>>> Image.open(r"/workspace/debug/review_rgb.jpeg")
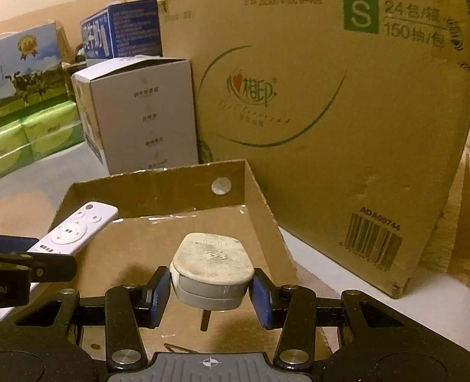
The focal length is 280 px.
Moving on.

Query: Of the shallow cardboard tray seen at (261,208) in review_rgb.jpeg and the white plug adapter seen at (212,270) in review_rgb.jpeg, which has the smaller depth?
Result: The white plug adapter.
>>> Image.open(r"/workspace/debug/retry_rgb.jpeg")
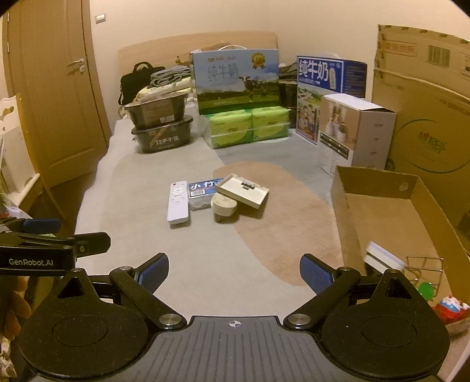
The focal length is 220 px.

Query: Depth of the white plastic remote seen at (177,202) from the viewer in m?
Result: 0.415 m.
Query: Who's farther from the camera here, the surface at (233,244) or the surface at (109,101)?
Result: The surface at (109,101).
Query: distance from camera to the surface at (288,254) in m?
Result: 0.323 m.
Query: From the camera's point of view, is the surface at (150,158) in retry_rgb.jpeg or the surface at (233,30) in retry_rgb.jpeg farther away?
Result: The surface at (233,30) in retry_rgb.jpeg.
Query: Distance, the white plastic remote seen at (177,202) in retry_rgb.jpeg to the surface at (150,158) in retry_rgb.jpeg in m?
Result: 0.297 m.
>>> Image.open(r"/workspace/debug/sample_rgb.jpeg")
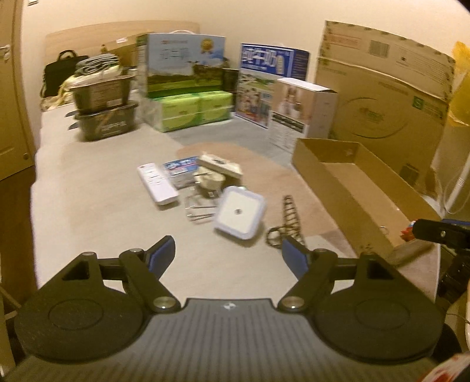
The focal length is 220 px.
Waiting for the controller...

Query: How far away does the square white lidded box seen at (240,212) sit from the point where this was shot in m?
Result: 0.301 m.
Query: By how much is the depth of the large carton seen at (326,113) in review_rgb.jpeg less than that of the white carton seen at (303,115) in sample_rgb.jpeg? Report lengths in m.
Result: 0.267 m.
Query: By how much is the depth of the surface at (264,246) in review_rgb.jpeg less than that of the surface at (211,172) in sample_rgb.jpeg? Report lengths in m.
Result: 0.096 m.
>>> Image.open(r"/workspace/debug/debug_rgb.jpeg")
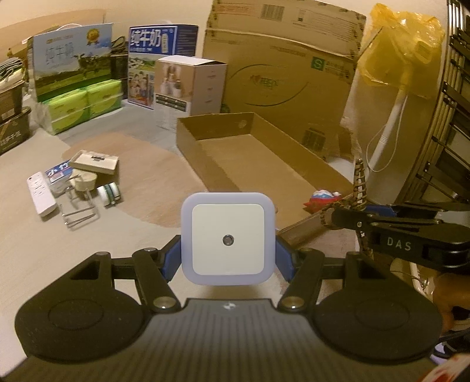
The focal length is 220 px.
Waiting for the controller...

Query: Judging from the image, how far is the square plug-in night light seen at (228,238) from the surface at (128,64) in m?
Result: 0.724 m.
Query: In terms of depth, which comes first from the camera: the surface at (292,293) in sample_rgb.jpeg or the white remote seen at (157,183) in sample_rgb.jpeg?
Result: The surface at (292,293) in sample_rgb.jpeg.
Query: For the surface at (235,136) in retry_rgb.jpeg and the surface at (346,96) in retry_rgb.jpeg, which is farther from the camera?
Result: The surface at (235,136) in retry_rgb.jpeg.
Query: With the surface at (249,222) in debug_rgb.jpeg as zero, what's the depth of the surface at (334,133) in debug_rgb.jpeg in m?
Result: 0.339 m.
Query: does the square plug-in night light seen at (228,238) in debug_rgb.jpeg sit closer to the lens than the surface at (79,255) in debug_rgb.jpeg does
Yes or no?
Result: Yes.
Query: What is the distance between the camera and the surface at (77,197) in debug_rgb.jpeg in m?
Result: 0.313 m.
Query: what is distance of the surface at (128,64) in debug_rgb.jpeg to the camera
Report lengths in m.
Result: 0.597 m.
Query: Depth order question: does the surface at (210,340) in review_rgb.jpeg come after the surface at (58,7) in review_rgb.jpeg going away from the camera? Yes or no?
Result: No.
